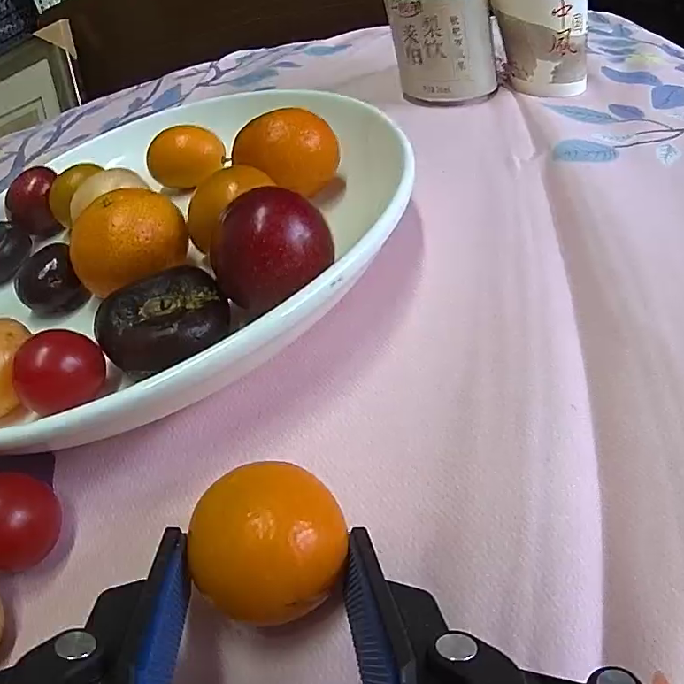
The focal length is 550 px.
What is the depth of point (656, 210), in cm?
17.0
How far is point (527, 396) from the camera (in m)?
0.142
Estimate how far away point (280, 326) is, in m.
0.138
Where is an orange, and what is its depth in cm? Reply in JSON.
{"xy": [267, 541], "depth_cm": 10.4}
